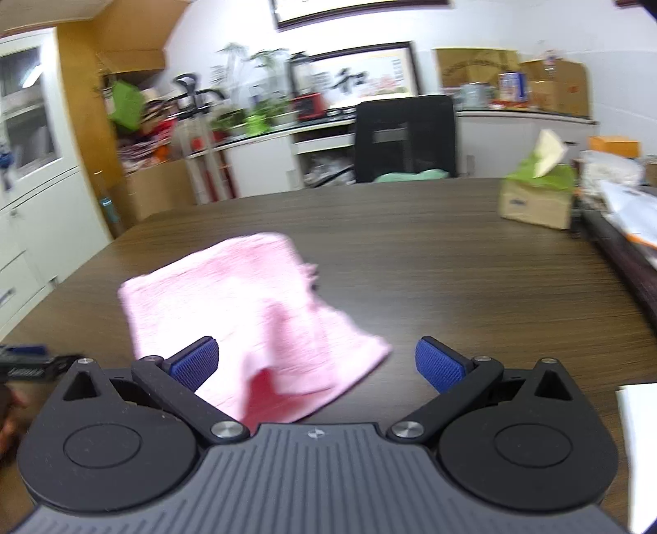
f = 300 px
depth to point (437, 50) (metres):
1.40
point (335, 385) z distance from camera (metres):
0.18
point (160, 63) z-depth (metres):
1.76
